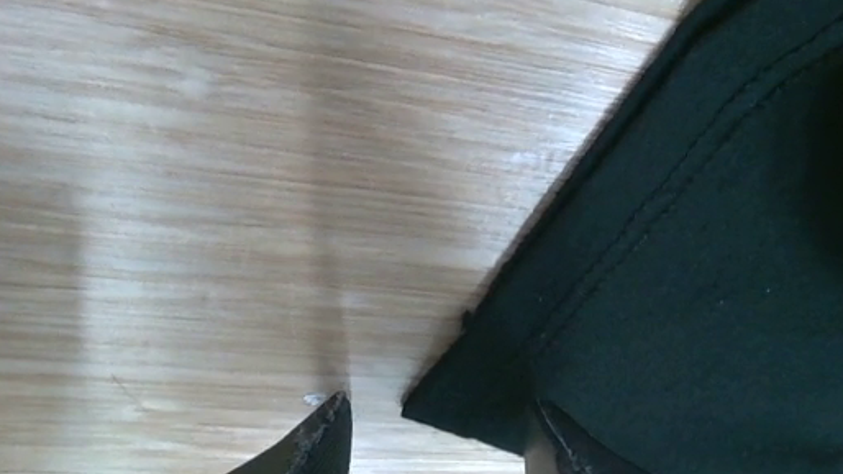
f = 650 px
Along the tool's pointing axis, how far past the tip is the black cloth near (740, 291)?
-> 2.4 cm
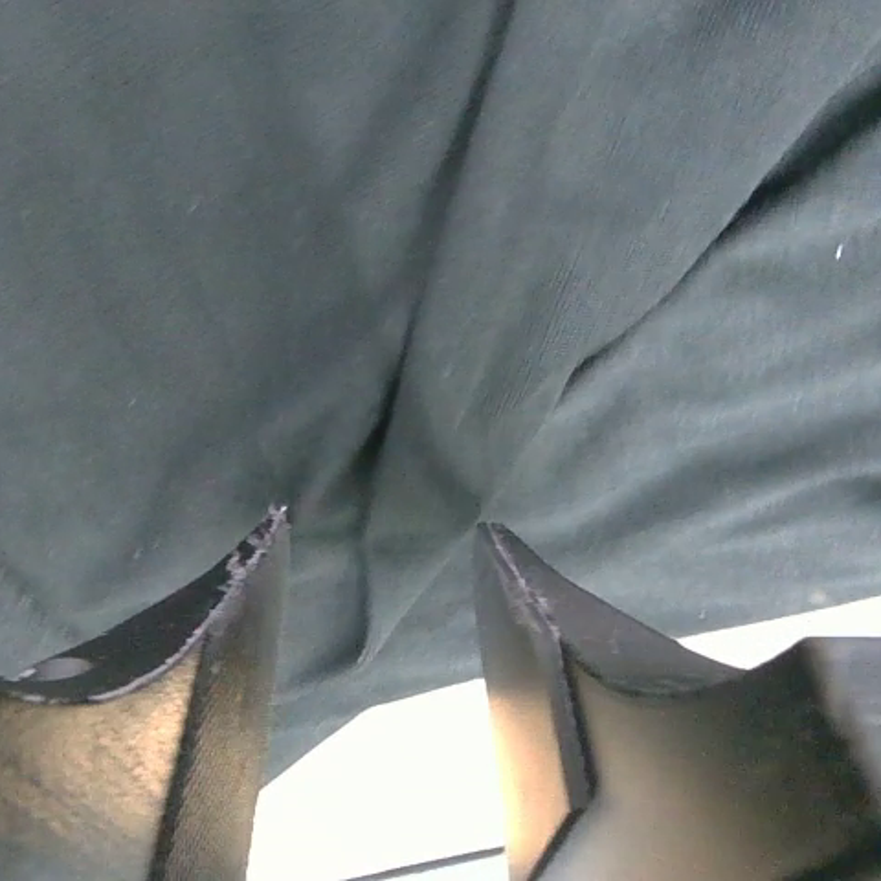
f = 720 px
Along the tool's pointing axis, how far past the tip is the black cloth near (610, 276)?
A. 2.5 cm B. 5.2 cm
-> A. 2.5 cm
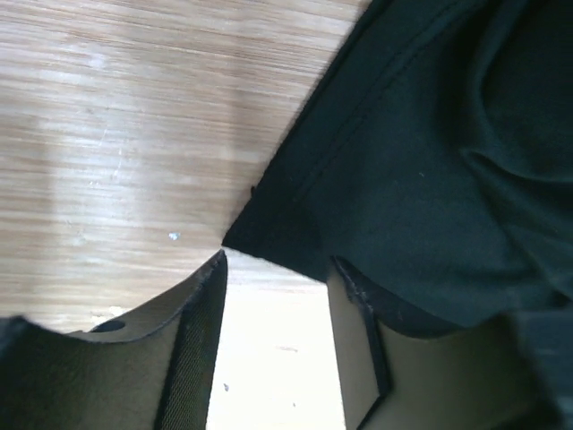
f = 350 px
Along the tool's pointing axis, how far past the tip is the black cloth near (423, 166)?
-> 3.1 cm
